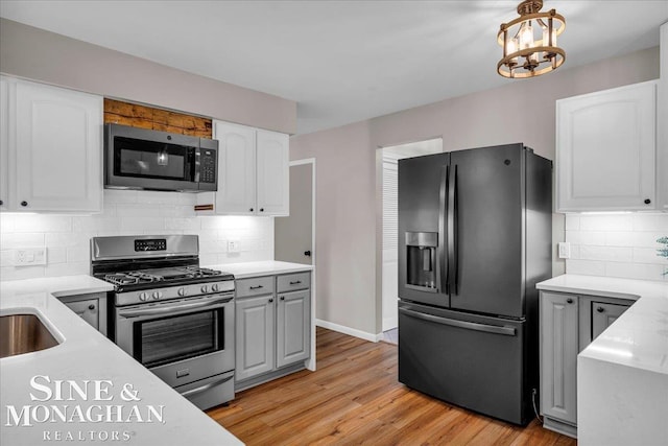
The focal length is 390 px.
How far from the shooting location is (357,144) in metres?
4.55

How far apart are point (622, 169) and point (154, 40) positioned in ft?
10.2

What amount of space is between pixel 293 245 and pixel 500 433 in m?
3.40

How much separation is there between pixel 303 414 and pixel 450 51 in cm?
270

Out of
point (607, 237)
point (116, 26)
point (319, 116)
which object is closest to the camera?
point (116, 26)

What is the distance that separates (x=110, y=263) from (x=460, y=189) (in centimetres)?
254

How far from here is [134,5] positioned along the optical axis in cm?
214

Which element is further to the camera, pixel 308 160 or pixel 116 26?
pixel 308 160

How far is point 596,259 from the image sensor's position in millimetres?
2834

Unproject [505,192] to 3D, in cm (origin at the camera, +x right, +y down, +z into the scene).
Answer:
(112, -20, 256)

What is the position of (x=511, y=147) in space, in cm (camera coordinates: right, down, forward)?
(115, -49, 253)

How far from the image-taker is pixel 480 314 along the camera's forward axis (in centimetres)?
266

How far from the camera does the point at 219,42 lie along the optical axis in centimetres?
257

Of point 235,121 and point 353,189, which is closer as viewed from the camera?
point 235,121

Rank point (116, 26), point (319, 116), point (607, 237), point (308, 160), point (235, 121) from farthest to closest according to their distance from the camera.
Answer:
1. point (308, 160)
2. point (319, 116)
3. point (235, 121)
4. point (607, 237)
5. point (116, 26)

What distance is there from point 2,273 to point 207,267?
51.6 inches

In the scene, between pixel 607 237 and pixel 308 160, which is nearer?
pixel 607 237

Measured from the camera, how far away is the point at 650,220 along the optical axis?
2631mm

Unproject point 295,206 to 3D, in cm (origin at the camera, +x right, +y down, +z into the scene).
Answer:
(-51, -22, 526)

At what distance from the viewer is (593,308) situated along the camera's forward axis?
7.61 ft

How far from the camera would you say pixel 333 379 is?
3307mm

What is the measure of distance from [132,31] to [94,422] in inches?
95.7

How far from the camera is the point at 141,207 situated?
3.01 meters
